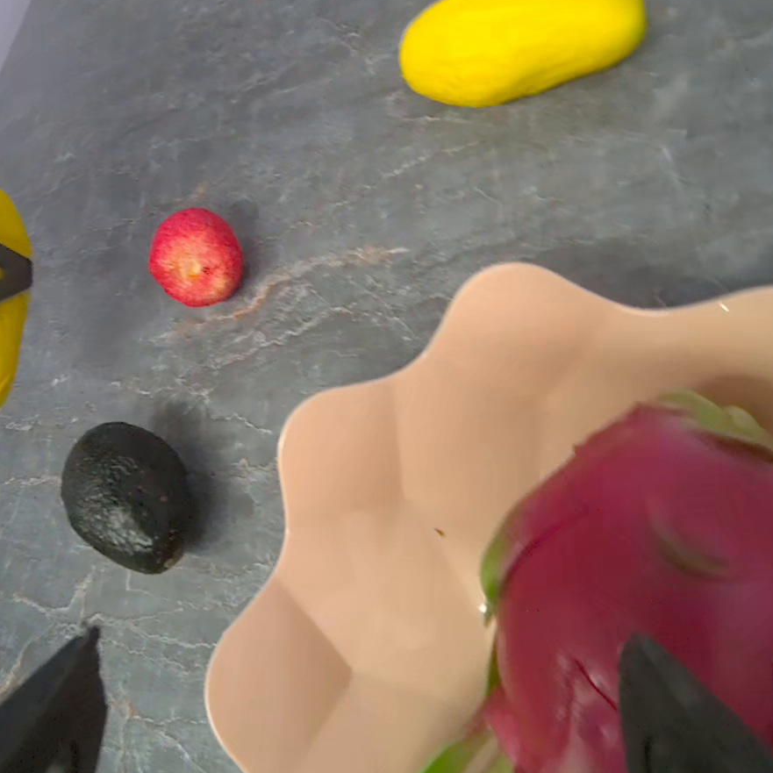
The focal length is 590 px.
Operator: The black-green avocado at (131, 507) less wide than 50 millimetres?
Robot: No.
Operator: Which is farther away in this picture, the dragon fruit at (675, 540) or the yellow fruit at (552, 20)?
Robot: The yellow fruit.
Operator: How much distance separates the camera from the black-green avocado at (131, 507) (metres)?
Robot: About 0.298 metres.
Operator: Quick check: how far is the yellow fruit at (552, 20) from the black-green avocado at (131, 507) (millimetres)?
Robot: About 300 millimetres.
